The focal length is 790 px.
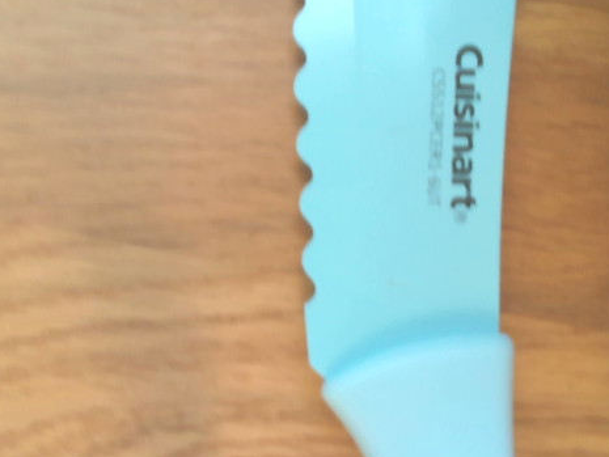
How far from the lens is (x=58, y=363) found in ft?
0.449

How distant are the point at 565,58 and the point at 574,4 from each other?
0.010m

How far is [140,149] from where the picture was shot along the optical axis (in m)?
0.140

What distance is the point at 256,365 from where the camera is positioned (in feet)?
0.464

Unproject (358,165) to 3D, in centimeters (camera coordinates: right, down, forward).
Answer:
(0.9, -1.1, 14.1)

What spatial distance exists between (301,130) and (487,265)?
0.041m

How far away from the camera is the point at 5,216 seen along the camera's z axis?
0.137 m

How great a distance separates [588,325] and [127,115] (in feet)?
0.300

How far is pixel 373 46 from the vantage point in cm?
14.2

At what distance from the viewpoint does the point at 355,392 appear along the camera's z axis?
0.445 feet

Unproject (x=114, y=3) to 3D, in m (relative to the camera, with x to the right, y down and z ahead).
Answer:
(-0.034, -0.040, 0.140)

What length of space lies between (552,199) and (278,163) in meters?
0.050

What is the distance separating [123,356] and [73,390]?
1.0 cm

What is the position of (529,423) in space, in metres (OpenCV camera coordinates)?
(0.040, 0.035, 0.146)

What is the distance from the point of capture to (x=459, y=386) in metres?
0.134

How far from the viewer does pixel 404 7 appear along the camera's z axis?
0.143 metres

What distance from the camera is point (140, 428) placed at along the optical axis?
13.8cm

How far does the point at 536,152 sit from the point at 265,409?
68mm
